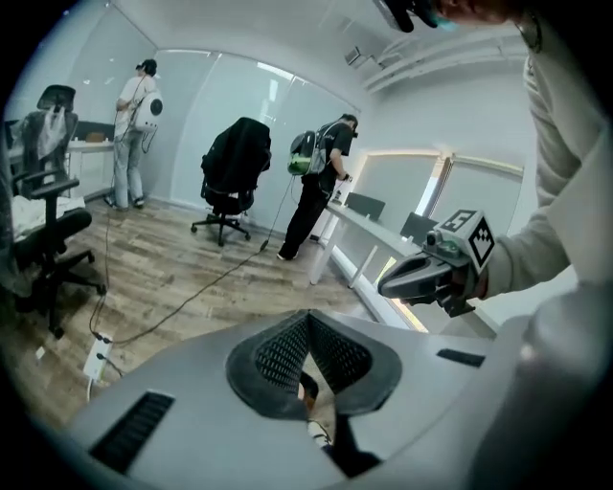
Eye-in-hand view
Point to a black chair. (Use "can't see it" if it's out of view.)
(236, 168)
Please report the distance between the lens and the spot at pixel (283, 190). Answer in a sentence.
It's 219 cm away.
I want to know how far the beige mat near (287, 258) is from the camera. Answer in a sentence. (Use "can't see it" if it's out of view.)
can't see it
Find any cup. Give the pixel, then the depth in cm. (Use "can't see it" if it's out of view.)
can't see it
